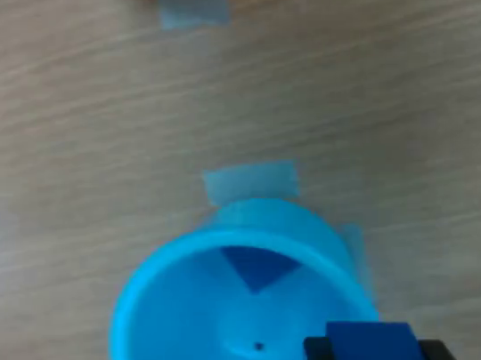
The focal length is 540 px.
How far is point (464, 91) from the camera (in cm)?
23.4
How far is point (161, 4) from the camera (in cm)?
24.1
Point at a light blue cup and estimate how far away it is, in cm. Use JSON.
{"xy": [216, 315], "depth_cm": 27.1}
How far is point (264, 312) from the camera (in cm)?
26.7
